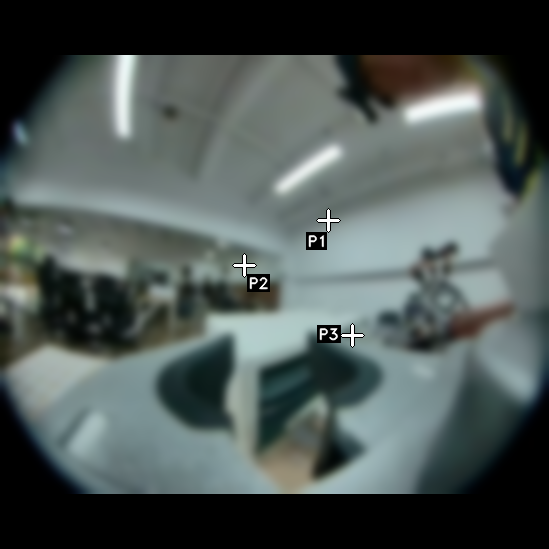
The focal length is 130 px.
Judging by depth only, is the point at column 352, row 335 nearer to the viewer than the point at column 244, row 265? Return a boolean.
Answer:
True
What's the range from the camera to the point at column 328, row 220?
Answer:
The depth is 2.84 meters.
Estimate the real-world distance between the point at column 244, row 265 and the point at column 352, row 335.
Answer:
Around 5.47 meters, point to point.
